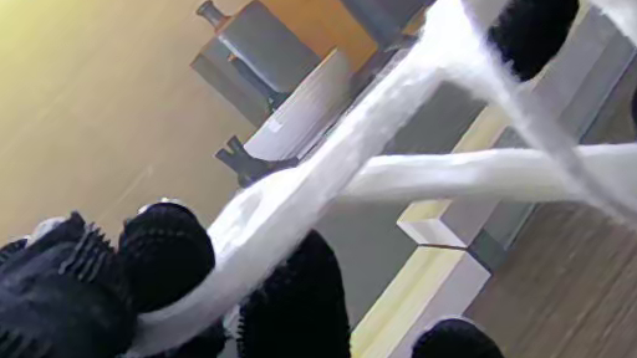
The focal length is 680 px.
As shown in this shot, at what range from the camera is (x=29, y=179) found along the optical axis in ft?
1.753

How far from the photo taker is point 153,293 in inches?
4.11

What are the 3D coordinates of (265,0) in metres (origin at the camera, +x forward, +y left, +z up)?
(0.659, 0.052, 0.168)

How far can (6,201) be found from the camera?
20.59 inches

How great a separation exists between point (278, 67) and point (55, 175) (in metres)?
0.230

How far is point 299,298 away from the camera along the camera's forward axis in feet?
0.397

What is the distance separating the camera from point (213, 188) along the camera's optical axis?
0.590 meters

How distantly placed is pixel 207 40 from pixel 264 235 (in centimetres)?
54.1

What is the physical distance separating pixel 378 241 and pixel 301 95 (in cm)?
15.0

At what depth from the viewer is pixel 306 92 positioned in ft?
2.134

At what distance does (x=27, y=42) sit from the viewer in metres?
0.564

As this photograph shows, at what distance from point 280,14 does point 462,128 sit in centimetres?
19.6

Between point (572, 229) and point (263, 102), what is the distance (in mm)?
264

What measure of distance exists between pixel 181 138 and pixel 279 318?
19.27 inches

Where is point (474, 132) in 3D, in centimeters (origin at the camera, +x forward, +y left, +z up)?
(67.6, -13.4, 4.1)

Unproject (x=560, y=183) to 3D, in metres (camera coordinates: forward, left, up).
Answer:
(0.132, -0.040, -0.001)

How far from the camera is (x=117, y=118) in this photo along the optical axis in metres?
0.577

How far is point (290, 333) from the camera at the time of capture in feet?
0.391
